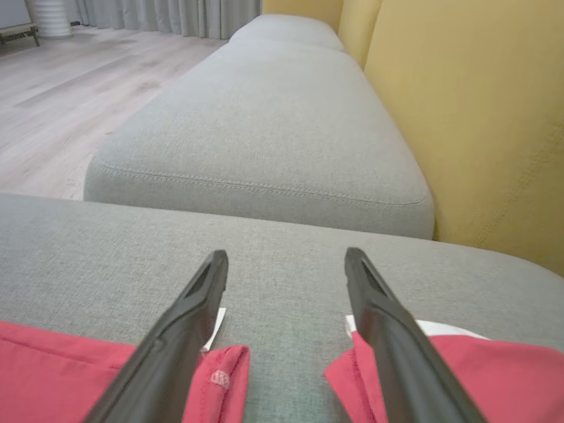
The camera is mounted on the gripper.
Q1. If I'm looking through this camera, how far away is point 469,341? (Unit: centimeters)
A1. about 15 cm

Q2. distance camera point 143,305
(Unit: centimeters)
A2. about 19 cm

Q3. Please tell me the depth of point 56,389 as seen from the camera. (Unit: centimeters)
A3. about 13 cm

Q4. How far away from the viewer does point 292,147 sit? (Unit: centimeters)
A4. about 46 cm

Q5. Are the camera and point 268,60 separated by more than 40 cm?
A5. yes

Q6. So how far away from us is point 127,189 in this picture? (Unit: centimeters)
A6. about 41 cm

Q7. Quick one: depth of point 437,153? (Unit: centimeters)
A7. about 51 cm

